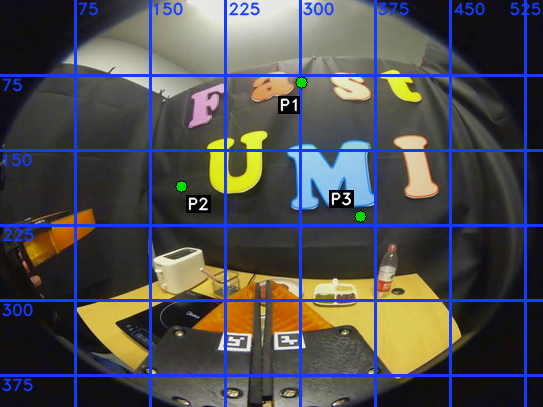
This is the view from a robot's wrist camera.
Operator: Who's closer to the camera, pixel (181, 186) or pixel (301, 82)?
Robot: Closer: pixel (301, 82)
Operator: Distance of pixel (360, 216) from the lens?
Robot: Looks like 661 millimeters.
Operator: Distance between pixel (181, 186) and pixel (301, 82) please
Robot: Roughly 928 millimeters.
